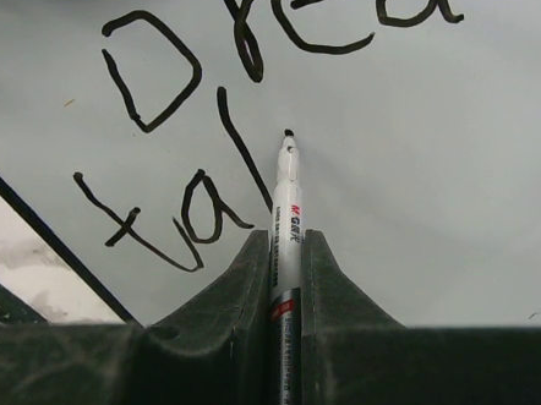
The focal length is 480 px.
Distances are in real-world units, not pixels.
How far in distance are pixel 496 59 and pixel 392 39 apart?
4.2 cm

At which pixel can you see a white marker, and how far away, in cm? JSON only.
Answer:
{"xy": [285, 189], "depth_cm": 16.0}

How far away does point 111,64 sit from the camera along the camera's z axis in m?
0.169

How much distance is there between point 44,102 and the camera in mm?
177

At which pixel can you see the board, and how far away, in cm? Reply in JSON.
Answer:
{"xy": [468, 153], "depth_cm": 19.7}

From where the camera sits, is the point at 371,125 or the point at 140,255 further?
the point at 140,255

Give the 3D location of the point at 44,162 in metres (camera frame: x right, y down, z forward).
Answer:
(-0.087, -0.016, 0.193)

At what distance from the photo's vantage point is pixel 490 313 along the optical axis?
0.865 feet

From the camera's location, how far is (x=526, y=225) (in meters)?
0.223

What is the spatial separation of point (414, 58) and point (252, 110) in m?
0.063

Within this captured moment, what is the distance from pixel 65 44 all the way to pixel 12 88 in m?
0.026

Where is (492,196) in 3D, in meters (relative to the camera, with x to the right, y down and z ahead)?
(0.101, -0.003, 0.211)

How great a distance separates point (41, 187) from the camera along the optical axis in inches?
7.89

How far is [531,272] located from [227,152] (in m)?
0.172

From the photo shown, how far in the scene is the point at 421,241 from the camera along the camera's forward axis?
0.227 m

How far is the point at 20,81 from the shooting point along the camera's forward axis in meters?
0.172

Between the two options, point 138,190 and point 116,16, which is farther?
point 138,190

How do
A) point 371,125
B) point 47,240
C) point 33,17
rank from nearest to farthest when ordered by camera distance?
point 33,17 < point 371,125 < point 47,240

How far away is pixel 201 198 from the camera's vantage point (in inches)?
8.20
